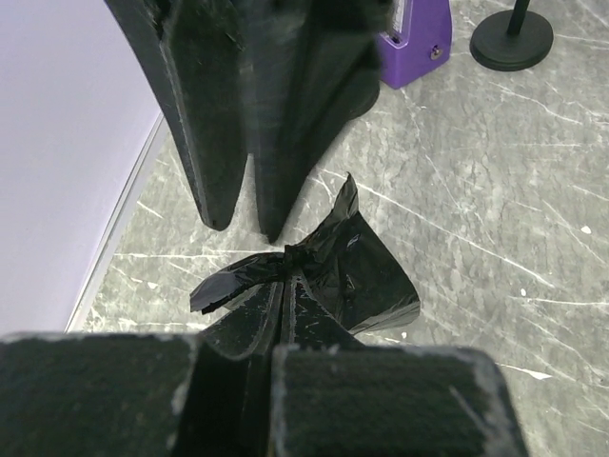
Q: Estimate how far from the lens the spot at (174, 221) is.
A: It's roughly 58 cm from the lens.
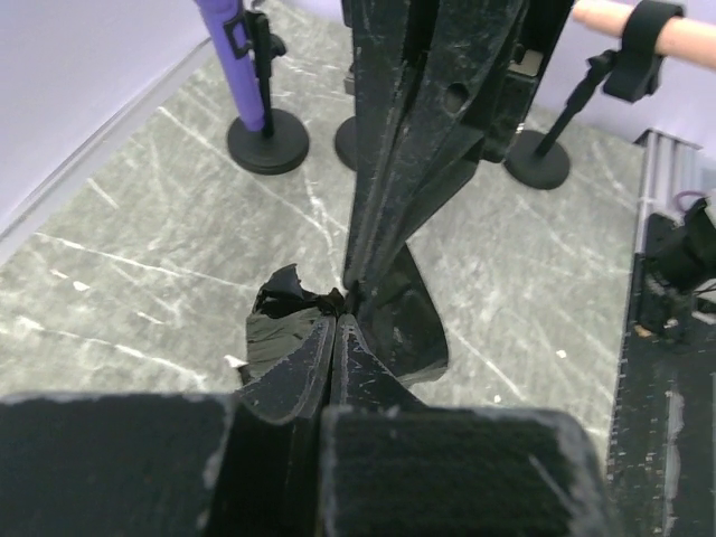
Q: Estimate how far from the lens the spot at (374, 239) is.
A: It's roughly 16 cm from the lens.
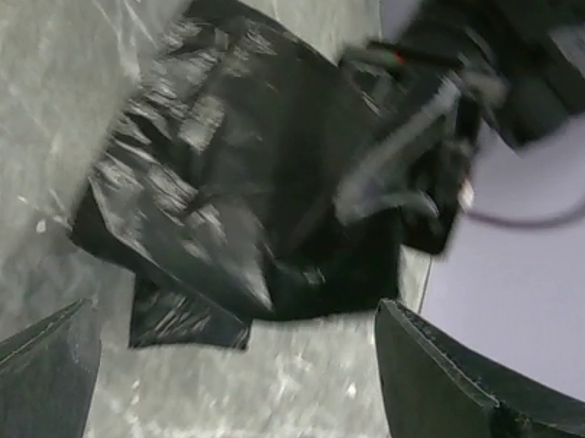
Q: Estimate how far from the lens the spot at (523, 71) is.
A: It's roughly 34 cm from the lens.
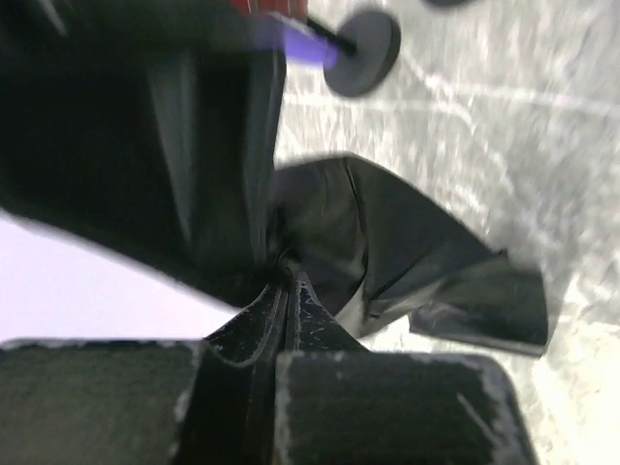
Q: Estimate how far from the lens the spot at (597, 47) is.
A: It's roughly 31 cm from the lens.
